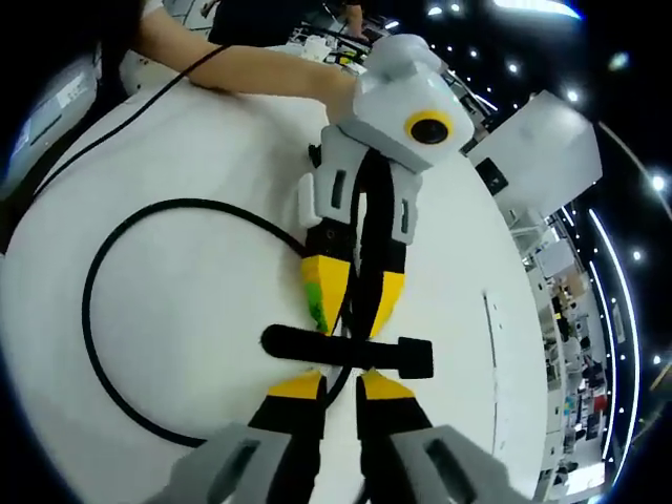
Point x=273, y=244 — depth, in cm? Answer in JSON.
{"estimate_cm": 14.4}
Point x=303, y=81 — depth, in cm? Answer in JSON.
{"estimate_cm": 16.4}
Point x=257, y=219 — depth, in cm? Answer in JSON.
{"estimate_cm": 14.4}
